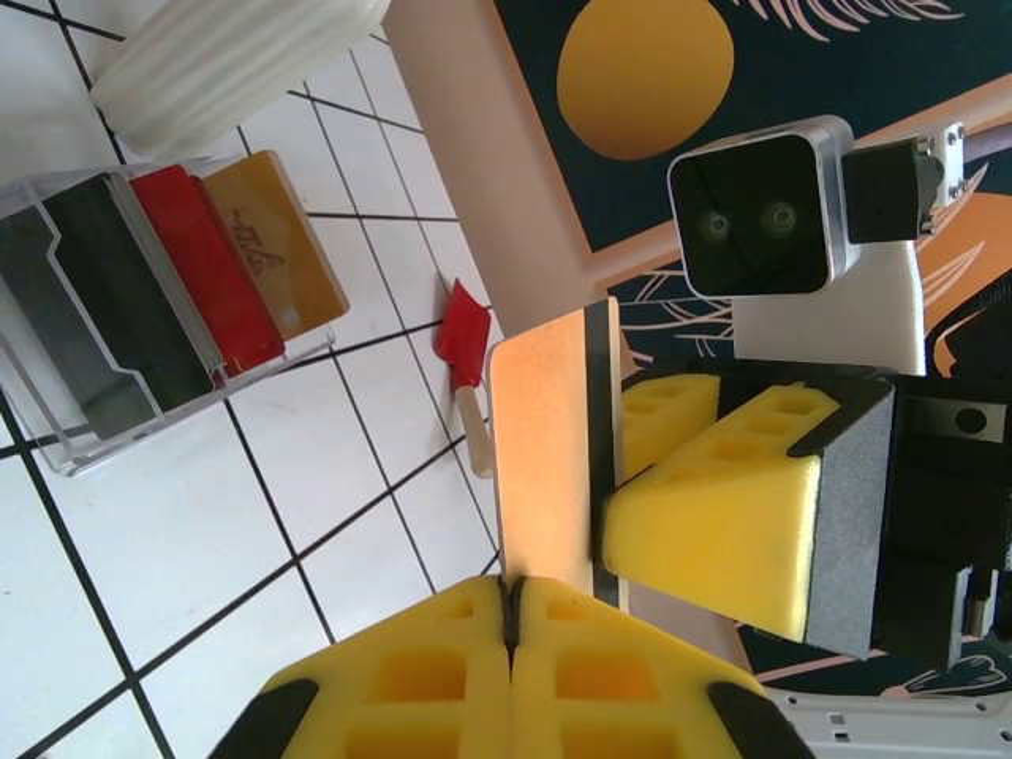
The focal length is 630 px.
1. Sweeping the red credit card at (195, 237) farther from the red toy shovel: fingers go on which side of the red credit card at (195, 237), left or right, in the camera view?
Right.
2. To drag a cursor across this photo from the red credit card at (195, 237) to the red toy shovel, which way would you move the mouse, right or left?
Right.
